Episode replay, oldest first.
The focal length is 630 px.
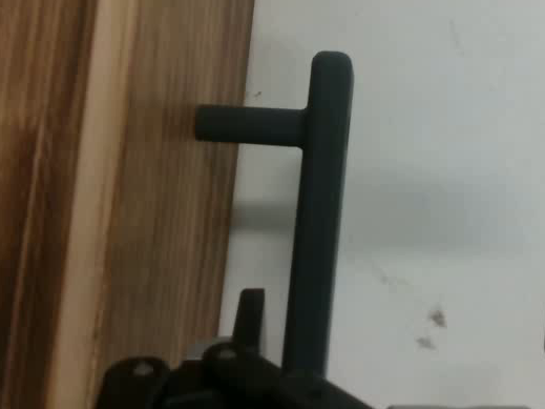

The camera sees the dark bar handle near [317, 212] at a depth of 230 millimetres.
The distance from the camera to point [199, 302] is 268 millimetres.
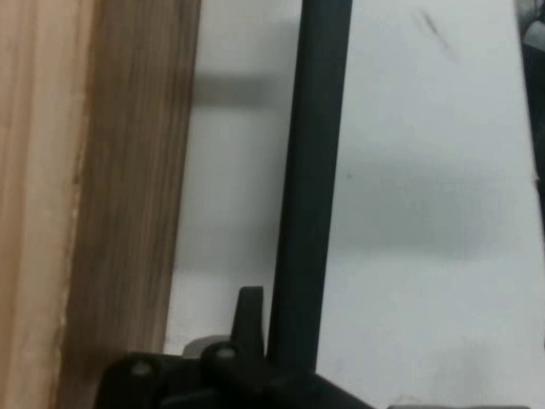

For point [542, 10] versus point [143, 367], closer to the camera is point [143, 367].
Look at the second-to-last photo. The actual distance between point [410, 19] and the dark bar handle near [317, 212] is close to 117 millimetres.
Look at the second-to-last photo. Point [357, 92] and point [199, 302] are 120 millimetres apart.
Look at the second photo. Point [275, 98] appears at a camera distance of 260 millimetres.
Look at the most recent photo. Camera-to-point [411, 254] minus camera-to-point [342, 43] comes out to 113 millimetres.
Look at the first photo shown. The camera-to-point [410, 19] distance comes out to 290 millimetres.
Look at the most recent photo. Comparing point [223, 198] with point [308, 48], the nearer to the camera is point [308, 48].
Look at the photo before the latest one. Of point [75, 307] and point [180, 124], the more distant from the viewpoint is point [180, 124].
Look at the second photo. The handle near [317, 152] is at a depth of 141 millimetres.
